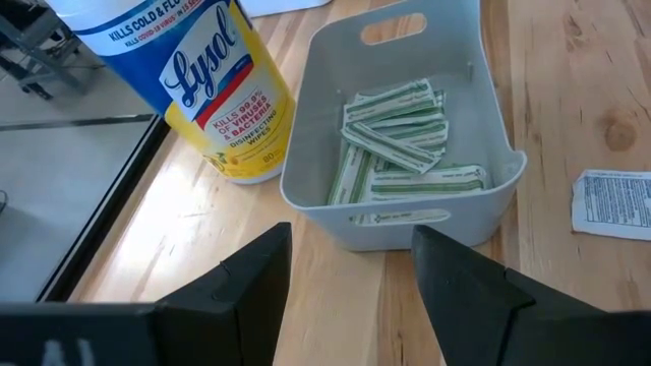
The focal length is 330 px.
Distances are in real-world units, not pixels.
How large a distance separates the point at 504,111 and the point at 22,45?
148.86 inches

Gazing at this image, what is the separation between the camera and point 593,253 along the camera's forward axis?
0.198 m

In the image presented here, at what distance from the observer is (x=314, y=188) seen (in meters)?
0.250

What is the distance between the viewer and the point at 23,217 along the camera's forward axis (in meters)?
2.107

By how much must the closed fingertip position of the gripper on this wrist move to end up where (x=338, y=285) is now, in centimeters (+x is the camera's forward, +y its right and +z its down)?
(13.5, -0.2, 5.5)

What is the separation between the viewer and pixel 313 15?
0.485m

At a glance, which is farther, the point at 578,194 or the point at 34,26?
the point at 34,26

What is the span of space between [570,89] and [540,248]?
144 millimetres

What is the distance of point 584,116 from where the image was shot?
249 millimetres

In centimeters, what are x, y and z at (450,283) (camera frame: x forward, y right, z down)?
(8.2, 3.1, 2.4)

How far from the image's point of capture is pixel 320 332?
230mm

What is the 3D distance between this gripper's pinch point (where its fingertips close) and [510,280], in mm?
49

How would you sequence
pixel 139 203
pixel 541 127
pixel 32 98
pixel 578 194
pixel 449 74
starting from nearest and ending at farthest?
pixel 578 194
pixel 541 127
pixel 449 74
pixel 139 203
pixel 32 98

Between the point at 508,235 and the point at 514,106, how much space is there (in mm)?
121

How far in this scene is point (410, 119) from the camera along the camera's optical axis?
29.8cm

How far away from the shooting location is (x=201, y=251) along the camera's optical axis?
0.310 m

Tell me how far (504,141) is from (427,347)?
136 mm

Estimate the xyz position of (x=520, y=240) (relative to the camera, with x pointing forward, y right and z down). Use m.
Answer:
(0.217, 0.128, 0.037)

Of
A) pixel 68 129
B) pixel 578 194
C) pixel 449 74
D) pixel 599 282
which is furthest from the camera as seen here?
pixel 68 129

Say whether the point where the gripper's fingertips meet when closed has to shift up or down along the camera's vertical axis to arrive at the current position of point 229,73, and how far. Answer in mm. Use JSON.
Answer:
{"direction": "up", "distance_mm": 101}

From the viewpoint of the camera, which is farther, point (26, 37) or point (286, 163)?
point (26, 37)

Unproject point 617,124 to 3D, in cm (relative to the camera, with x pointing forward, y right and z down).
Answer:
(23.6, 21.0, -4.4)

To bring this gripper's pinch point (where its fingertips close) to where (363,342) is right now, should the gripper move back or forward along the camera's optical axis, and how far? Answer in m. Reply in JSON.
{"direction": "forward", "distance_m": 0.107}

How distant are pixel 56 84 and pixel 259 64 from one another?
12.892ft

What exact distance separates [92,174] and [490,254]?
8.291 ft

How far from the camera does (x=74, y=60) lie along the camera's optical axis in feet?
10.255

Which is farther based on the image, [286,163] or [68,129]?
[68,129]
